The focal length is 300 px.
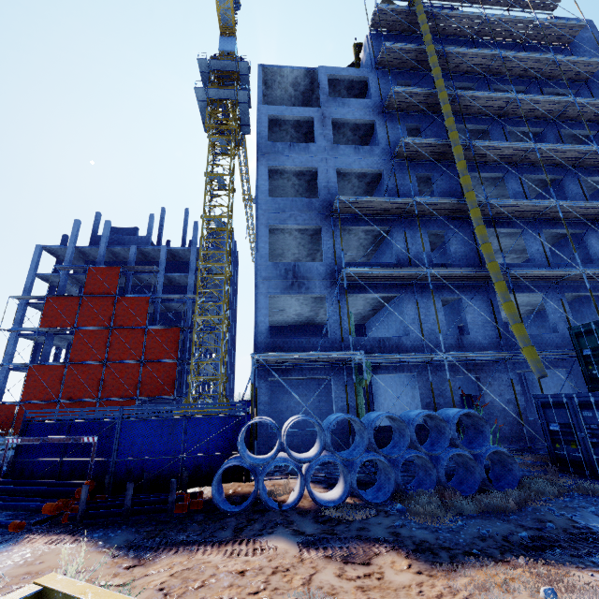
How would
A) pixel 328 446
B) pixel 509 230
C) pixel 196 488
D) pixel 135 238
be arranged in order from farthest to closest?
pixel 135 238, pixel 509 230, pixel 196 488, pixel 328 446

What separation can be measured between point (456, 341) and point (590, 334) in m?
4.83

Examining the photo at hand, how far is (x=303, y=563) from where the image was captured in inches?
211

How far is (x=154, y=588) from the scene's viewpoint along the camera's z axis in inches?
186

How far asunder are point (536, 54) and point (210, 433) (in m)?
30.1

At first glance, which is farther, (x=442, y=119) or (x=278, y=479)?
(x=442, y=119)

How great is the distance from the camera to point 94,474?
9.19 m

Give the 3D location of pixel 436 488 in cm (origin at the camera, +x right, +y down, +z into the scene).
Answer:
(397, 547, 868)

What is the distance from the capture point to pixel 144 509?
7.49m

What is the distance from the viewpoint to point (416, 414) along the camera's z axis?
913cm

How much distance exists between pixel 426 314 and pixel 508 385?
16.3ft

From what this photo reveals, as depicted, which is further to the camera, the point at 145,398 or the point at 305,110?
the point at 145,398

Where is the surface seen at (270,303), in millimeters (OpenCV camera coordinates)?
(-1735, 248, 17625)

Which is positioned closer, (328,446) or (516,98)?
(328,446)

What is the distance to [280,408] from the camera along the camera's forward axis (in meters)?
20.6

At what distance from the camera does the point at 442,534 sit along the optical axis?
20.1 feet

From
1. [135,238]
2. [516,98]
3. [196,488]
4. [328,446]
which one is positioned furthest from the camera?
[135,238]

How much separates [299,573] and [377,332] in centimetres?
1633

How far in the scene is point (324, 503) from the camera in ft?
26.3

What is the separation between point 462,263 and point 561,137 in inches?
505

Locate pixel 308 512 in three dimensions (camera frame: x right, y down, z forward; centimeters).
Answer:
(23, 544, 765)

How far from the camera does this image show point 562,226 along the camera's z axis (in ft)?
58.5

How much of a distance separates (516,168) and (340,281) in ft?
46.0
